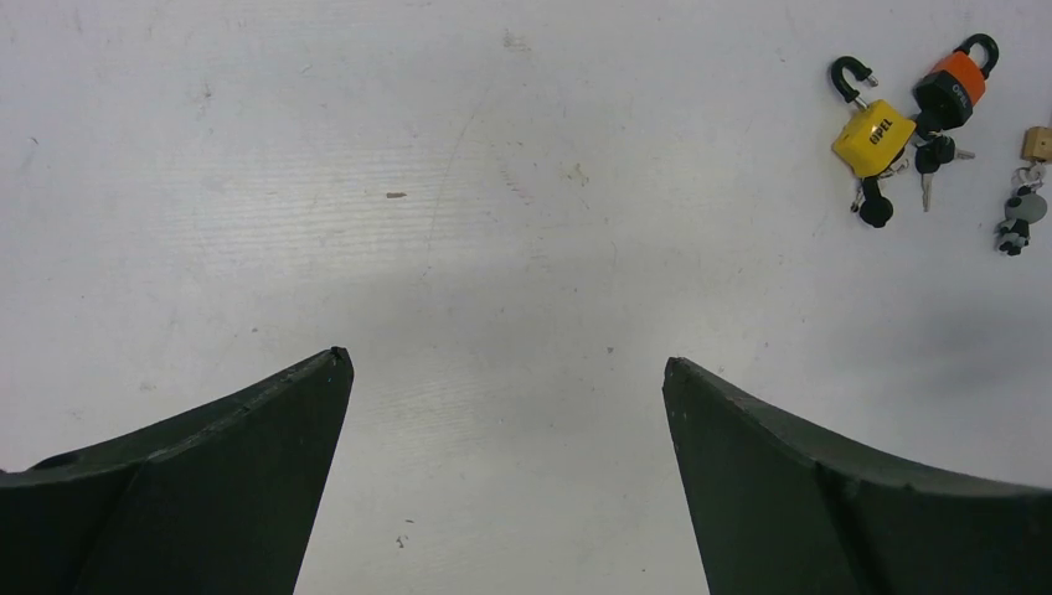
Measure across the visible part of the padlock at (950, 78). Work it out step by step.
Actual size ≈ 4.4 cm
Edges: (936, 64), (976, 103)
Size in pixels = sqrt((976 - 936)^2 + (103 - 64)^2) = 56 px
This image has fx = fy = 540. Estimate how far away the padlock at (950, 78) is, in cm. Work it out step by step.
Distance from the camera = focal length * actual size / size in pixels = 540 * 4.4 / 56 = 42.4 cm
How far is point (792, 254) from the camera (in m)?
0.421
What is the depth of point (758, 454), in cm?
8.9
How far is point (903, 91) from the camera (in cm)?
43.0
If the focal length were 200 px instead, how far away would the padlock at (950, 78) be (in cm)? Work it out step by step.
Distance from the camera = focal length * actual size / size in pixels = 200 * 4.4 / 56 = 15.7 cm
